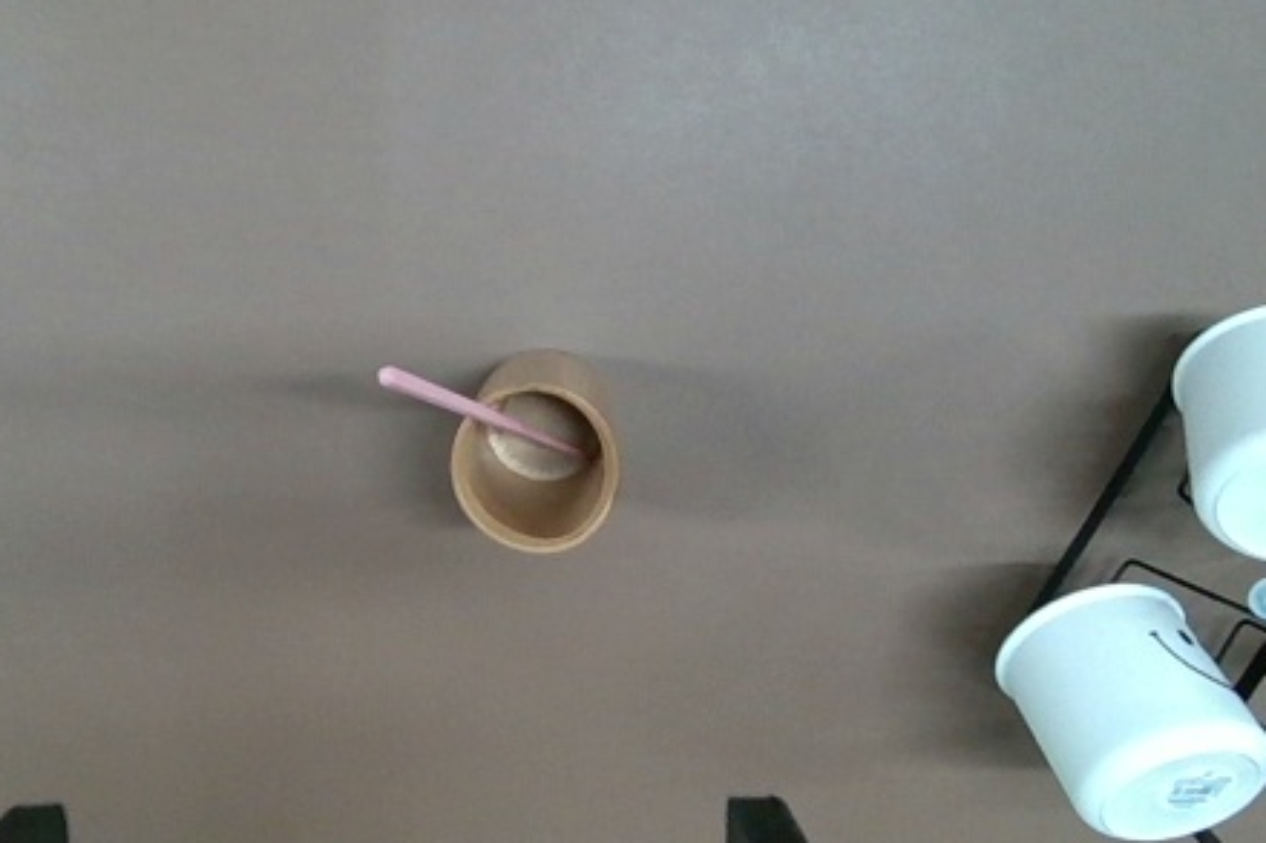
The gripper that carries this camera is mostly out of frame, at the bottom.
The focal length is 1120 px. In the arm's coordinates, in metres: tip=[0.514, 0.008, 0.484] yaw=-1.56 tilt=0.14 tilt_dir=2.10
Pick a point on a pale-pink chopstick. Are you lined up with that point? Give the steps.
Pale-pink chopstick: pixel (481, 412)
Going straight down, the gripper lands at: (544, 384)
Gap right in the image ≈ -0.027 m
Gap up in the image ≈ -0.008 m
Image right, in the arm's axes = (cos(yaw), sin(yaw)) = (cos(-1.56), sin(-1.56)) = (0.011, -1.000)
Image up, in the arm's axes = (-sin(yaw), cos(yaw)) = (1.000, 0.011)
Move = gap right · image right + gap up · image up = -0.027 · (0.011, -1.000) + (-0.008) · (1.000, 0.011) = (-0.008, 0.027) m
Target = tip + move = (0.514, 0.008) + (-0.008, 0.027) = (0.506, 0.035) m
Distance to move = √((-0.008)² + 0.027²) = 0.028 m
Lined up (within 0.02 m)? 0.028 ≥ 0.02, so no
